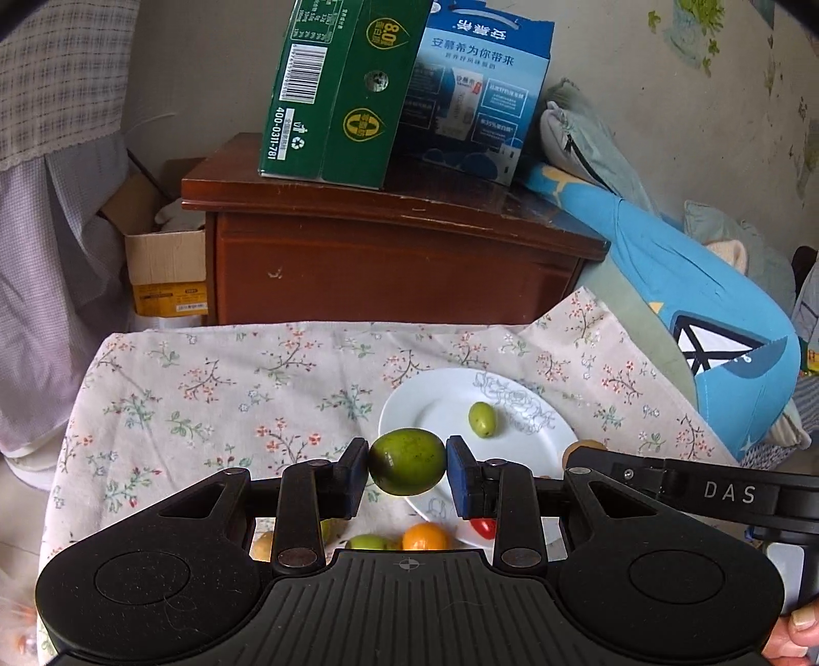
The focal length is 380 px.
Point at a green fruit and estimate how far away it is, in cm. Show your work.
Position in the image: (408, 459)
Edge pixels: (407, 428), (407, 495)
Span in pixels = 495 − 428 = 67 px
Real span ≈ 2.6 cm
Depth = focal length × real span ÷ span in pixels = 380 × 2.6 ÷ 67 = 14.7 cm
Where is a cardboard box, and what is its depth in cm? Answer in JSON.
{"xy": [348, 56], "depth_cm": 23.9}
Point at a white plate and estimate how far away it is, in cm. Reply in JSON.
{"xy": [433, 401], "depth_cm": 36.5}
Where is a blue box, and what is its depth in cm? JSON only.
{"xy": [481, 63], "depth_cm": 44.8}
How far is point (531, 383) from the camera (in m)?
0.426
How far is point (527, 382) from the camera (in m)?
0.428
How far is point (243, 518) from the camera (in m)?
0.080
